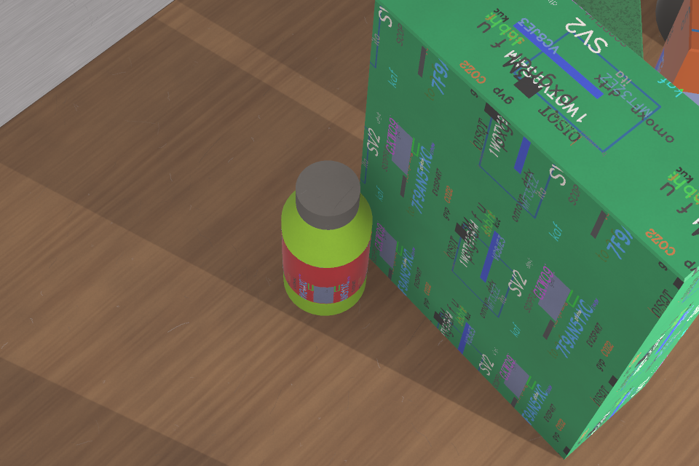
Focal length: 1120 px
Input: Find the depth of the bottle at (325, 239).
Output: Approx. 52.4 cm.
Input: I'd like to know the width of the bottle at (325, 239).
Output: Approx. 4.2 cm.
